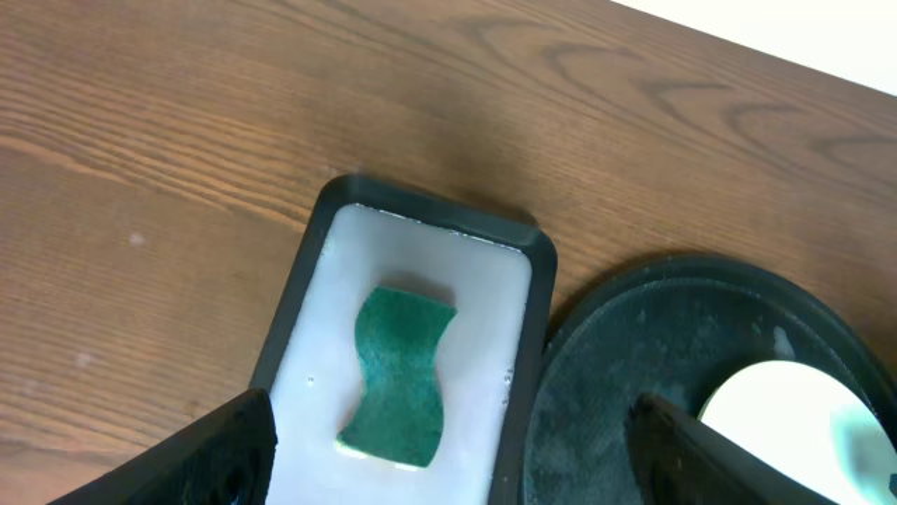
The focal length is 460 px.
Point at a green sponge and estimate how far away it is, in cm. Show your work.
Location: (394, 429)
Edges: (386, 458), (412, 294)
Size in pixels = √((412 − 386)² + (458 − 294)²) = 166 px
True size ≈ 11.4 cm
Distance = focal length × true size ÷ size in pixels = 460 × 11.4 ÷ 166 = 31.6 cm
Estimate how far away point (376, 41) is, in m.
0.431
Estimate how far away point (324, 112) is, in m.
0.401
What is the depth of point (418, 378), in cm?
32.1
